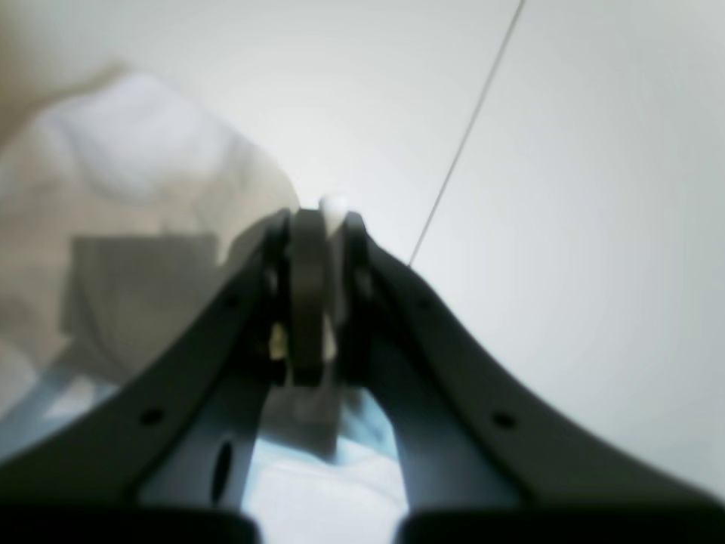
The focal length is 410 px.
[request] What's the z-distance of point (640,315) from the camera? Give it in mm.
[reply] 273
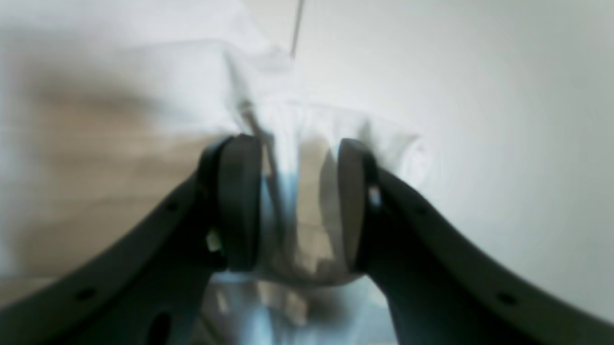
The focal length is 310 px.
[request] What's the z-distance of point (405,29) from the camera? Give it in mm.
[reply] 142
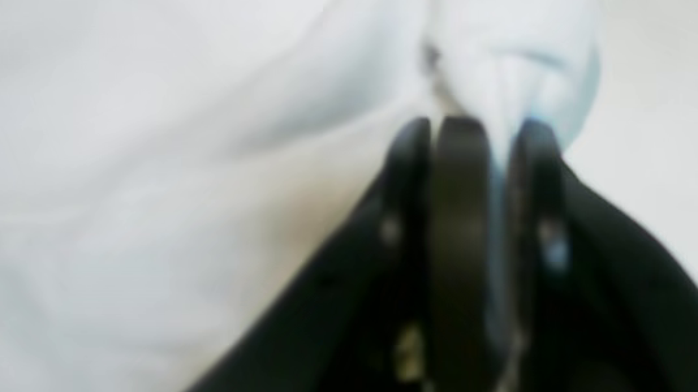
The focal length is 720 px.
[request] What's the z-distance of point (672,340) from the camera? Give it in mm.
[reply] 68
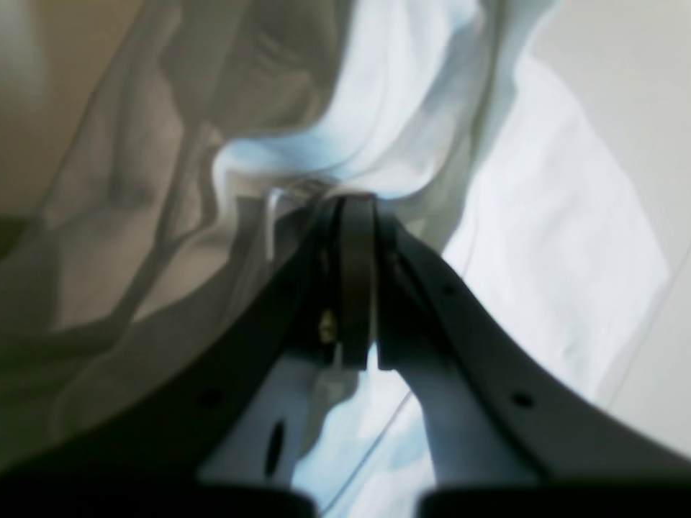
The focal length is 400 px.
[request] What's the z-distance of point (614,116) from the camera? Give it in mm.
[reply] 257
